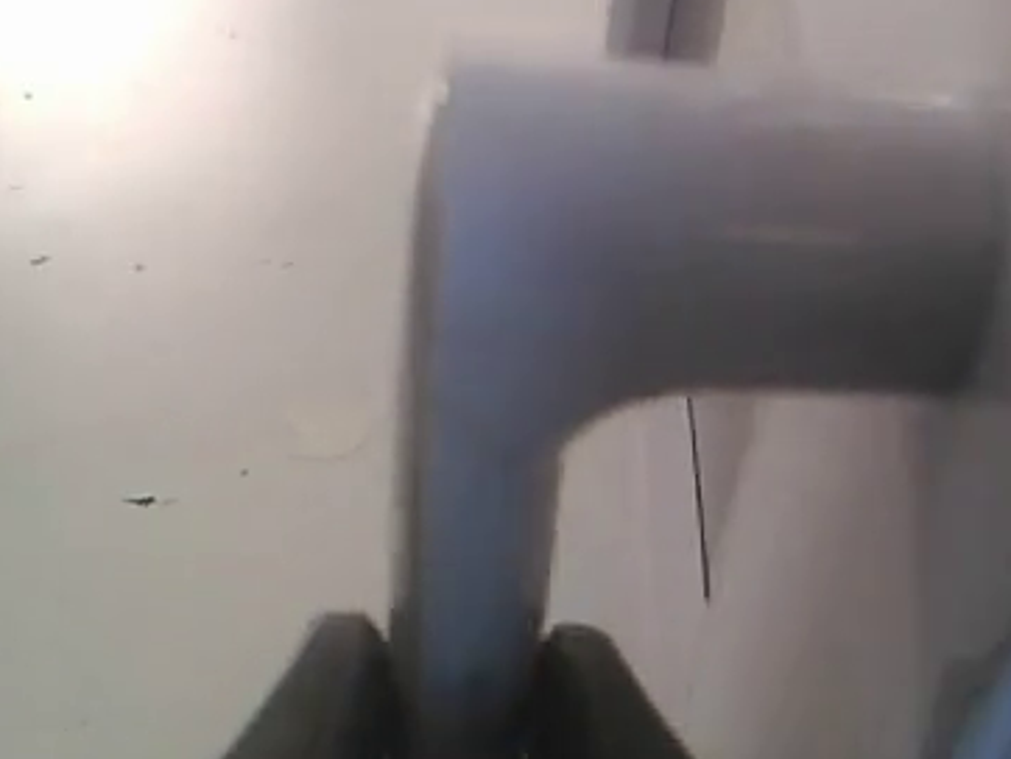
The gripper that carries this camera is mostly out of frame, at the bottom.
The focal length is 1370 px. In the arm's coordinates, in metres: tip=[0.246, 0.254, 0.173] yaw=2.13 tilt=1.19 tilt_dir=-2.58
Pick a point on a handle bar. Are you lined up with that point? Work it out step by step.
Handle bar: at (476, 559)
Where the gripper would land if it went straight down: (450, 725)
Gap right in the image ≈ 0.002 m
Gap up in the image ≈ 0.000 m
Image right, in the arm's axes = (cos(yaw), sin(yaw)) = (cos(2.13), sin(2.13)) = (-0.531, 0.848)
Image up, in the arm's axes = (-sin(yaw), cos(yaw)) = (-0.848, -0.531)
Move = gap right × image right + gap up × image up = 0.002 × (-0.531, 0.848) + 0.000 × (-0.848, -0.531) = (-0.001, 0.002) m
Target = tip + move = (0.246, 0.254) + (-0.001, 0.002) = (0.245, 0.256) m
Length of the move = √((-0.001)² + 0.002²) = 0.002 m
Lined up (within 0.02 m)? 0.002 < 0.02, so yes
